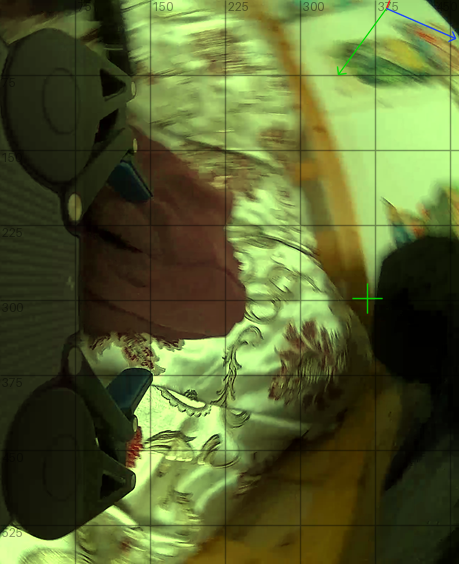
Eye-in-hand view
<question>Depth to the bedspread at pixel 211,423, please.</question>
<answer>20.2 cm</answer>
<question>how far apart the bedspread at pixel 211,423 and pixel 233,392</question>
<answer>9.1 cm</answer>
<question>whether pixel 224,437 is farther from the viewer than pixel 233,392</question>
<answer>Nope</answer>
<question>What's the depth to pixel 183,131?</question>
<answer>33.6 cm</answer>
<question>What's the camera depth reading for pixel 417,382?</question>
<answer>26.5 cm</answer>
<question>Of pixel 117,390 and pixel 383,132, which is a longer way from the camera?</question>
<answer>Pixel 383,132</answer>
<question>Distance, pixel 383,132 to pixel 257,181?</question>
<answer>45.8 cm</answer>
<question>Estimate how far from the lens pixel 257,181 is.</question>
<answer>43.1 cm</answer>
